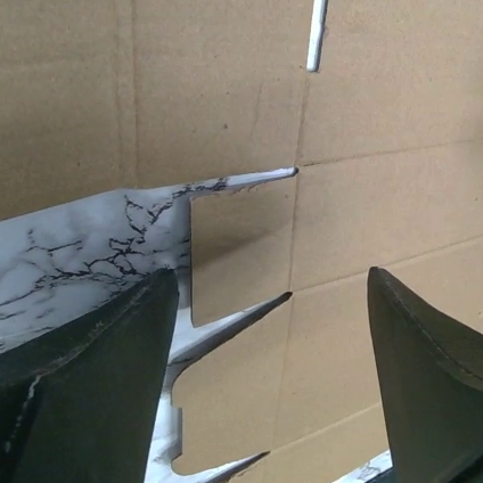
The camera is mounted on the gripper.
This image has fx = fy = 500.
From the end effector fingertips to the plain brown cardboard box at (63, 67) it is 7.9 cm.
